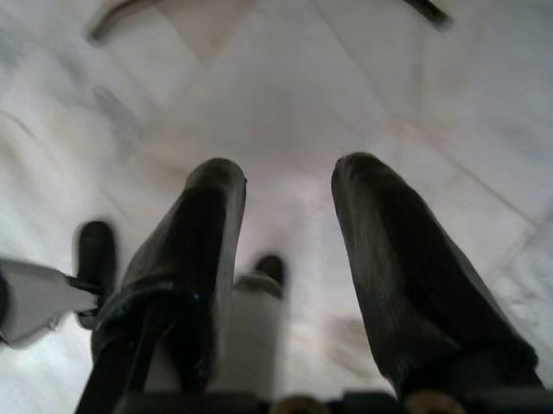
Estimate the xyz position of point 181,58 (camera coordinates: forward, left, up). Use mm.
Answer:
(642, 171, 268)

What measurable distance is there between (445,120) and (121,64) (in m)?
0.613

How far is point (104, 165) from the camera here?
647 millimetres

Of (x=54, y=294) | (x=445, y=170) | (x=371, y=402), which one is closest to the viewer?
(x=371, y=402)

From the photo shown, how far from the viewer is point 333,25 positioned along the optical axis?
63.2cm

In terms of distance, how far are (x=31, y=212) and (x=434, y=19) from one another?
0.833m

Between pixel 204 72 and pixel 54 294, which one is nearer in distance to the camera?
pixel 54 294

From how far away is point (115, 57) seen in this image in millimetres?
648

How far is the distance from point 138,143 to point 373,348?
2.092ft

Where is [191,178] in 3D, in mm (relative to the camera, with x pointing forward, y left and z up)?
(89, 21, 6)

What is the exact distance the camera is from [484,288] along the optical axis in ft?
0.259

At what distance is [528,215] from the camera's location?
0.620 metres

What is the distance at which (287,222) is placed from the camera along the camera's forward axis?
0.634m

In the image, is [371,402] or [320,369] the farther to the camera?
[320,369]

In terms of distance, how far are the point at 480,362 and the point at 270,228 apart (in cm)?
57.1

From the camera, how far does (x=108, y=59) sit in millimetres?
649

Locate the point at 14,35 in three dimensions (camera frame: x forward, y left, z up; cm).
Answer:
(66.1, 49.4, 31.8)

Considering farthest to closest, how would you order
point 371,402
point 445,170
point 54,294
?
point 445,170
point 54,294
point 371,402

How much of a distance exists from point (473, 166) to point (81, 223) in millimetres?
738

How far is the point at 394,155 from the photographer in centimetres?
62.2

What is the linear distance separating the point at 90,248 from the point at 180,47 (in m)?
0.396

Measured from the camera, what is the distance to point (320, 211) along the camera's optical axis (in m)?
0.630
